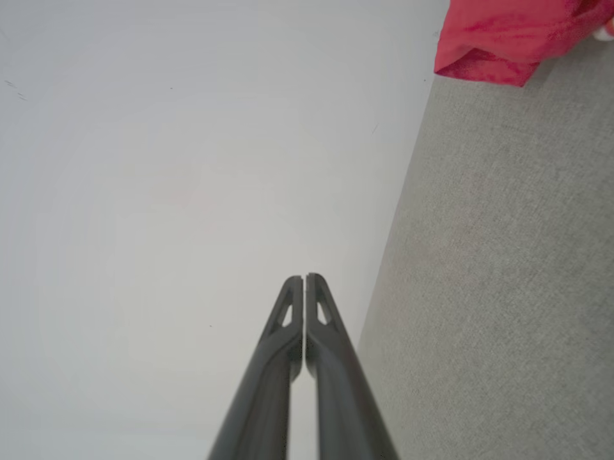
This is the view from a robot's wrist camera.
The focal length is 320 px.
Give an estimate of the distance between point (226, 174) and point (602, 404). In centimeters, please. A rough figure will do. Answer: Approximately 51 centimetres
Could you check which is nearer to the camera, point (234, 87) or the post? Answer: This image doesn't seem to have a post in it.
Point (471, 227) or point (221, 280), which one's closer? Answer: Point (471, 227)
